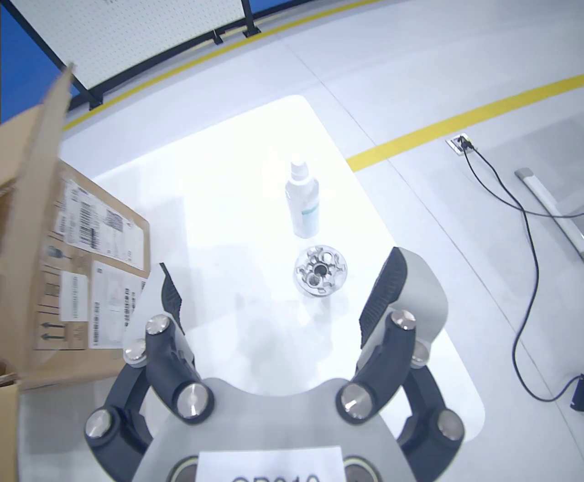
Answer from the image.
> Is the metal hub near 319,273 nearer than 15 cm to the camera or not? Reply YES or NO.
NO.
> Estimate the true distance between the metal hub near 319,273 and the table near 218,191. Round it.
Best guess: 23 cm.
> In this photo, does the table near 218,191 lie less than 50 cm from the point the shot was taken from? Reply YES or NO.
YES.
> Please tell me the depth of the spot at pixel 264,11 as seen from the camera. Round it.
Close to 170 cm.
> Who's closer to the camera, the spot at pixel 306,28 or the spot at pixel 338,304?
Pretty sure it's the spot at pixel 338,304.
